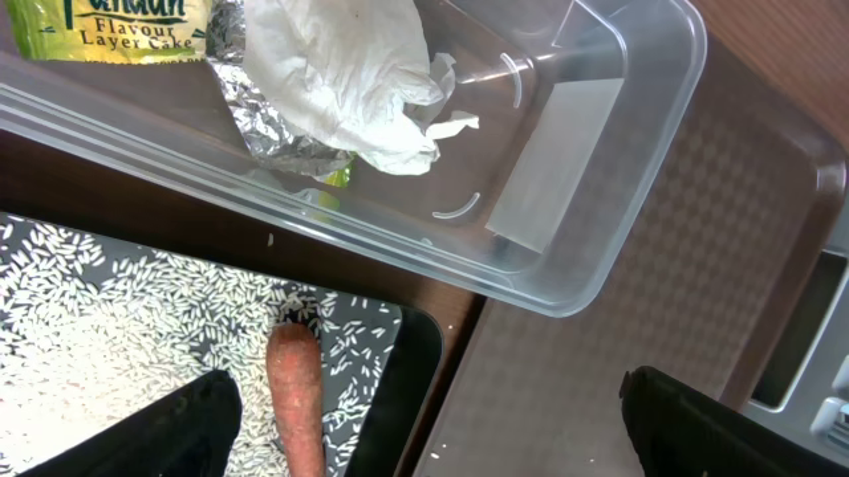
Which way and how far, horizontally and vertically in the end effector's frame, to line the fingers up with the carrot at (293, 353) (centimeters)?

6.5 centimeters to the left, then 7.1 centimeters down

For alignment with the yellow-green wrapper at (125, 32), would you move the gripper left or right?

left

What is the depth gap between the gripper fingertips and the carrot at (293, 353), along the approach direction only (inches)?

3.7 inches

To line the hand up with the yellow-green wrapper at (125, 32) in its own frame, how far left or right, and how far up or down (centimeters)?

12.1 centimeters to the left, then 7.2 centimeters up

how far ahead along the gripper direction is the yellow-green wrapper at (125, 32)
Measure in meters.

0.119 meters

